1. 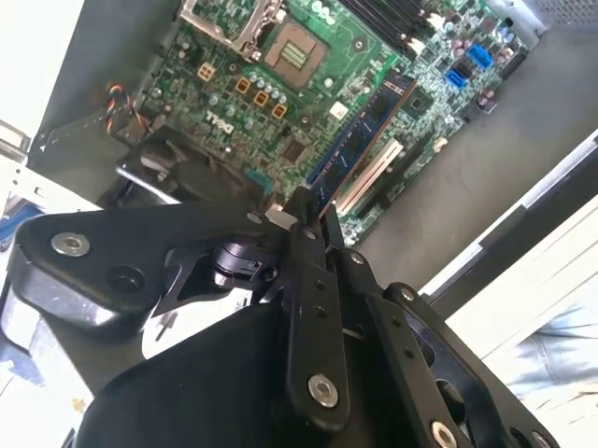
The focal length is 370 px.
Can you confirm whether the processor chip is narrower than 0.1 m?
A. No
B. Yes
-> B
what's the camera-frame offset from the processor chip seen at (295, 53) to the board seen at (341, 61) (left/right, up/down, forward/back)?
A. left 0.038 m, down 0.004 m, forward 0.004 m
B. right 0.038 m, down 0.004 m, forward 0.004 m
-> B
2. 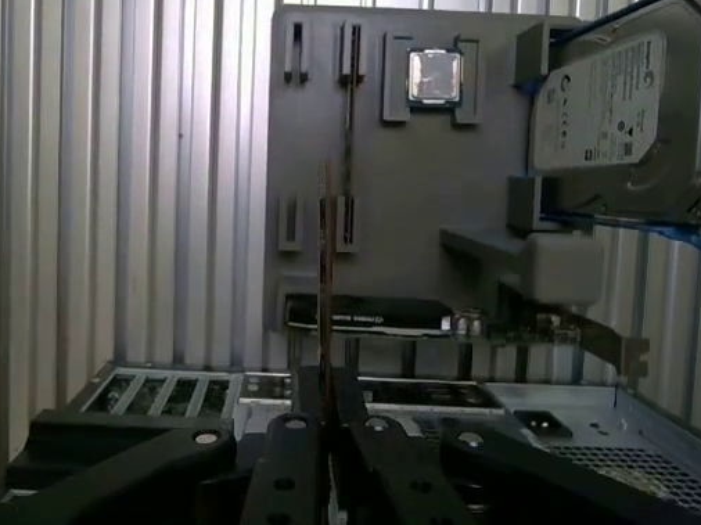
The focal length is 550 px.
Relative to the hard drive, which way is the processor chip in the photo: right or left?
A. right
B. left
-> B
